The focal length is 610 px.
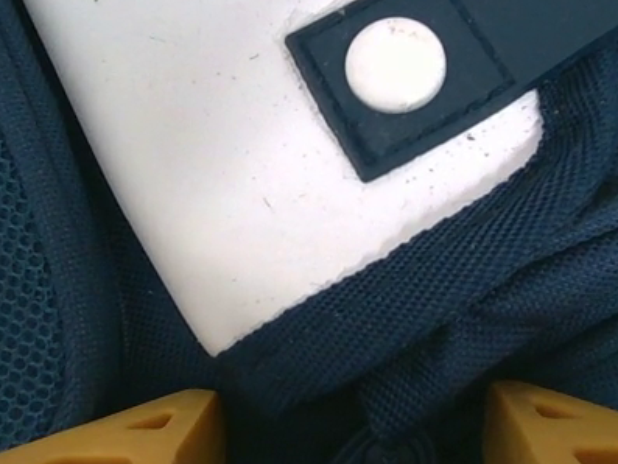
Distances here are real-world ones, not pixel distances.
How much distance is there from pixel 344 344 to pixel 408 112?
3.2 centimetres

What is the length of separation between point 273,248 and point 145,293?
2.4 cm

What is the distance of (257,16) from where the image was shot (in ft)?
0.277

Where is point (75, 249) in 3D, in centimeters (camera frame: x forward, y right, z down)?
(8.9, -3.3, 0.2)

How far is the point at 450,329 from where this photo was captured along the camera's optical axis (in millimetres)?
81

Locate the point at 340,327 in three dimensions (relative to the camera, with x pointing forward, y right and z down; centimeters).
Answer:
(8.1, 0.4, 1.3)

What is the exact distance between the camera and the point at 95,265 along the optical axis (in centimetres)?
9.1

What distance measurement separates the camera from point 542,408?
0.081 m

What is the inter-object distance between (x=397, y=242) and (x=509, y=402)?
0.026m

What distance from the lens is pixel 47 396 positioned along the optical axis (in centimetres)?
8.6

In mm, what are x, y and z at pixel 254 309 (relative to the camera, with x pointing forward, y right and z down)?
(83, -7, 10)

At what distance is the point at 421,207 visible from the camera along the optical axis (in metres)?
0.080

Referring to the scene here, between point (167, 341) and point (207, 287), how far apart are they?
0.050ft

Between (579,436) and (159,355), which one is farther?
(159,355)

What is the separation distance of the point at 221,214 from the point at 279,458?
0.038 metres

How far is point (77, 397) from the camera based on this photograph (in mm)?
86

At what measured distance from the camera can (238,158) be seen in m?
0.083

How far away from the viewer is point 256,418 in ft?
0.298

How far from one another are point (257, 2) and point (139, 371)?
0.190 feet
